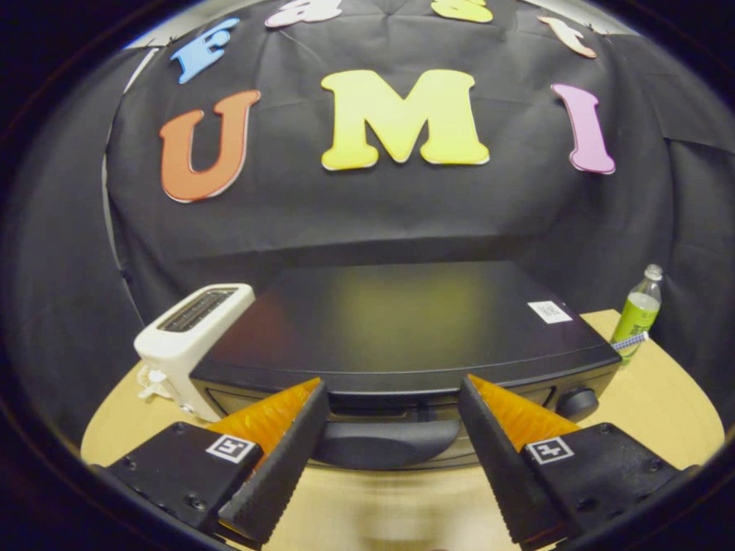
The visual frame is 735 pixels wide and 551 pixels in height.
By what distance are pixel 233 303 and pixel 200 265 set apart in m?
0.293

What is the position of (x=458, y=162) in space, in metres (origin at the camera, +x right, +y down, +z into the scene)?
(0.178, -0.265, 0.472)

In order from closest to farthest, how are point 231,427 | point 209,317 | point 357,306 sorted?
point 231,427 < point 357,306 < point 209,317

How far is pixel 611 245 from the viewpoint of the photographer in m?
0.468

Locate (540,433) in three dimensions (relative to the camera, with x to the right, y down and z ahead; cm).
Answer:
(6.4, 7.0, 6.8)

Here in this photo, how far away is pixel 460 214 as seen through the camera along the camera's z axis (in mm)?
492

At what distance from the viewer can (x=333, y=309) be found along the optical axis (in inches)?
9.19

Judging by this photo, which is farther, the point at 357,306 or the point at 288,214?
the point at 288,214

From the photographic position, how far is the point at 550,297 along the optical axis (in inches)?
8.26

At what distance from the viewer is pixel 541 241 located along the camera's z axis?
489 mm

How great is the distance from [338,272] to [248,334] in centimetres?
15.5

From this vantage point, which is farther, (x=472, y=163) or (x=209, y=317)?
(x=472, y=163)

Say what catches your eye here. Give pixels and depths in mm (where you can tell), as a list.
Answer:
- wooden table (655, 409)
- toaster oven (399, 334): 186 mm

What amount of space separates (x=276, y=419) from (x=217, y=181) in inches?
23.08

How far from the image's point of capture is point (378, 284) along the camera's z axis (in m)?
0.281

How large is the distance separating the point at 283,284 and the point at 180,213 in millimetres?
454

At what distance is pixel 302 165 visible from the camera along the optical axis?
489 millimetres

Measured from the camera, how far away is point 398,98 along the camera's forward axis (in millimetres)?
447
